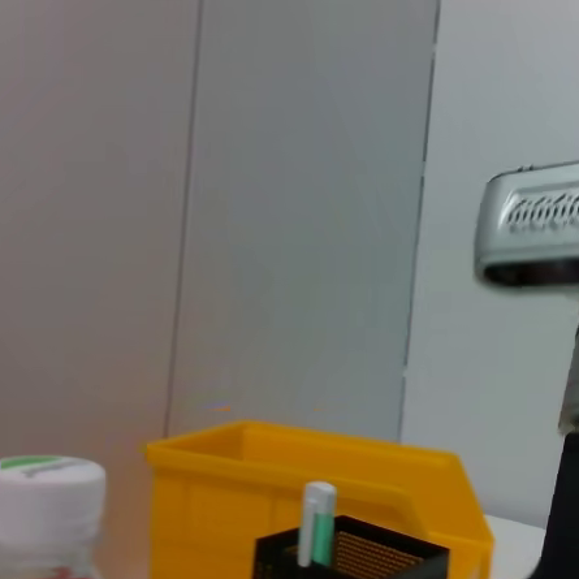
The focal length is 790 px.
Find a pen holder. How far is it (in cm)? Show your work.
Position in the image: (377, 557)
Opposite edges: (254, 567), (446, 567)
Size in the image = 446 - 254 = 192 px
Physical size ≈ 9.6 cm
Distance = focal length · physical size / size in the image = 790 · 9.6 / 192 = 39.5 cm
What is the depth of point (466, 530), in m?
0.595
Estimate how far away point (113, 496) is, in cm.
57.8
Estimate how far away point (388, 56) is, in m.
0.877
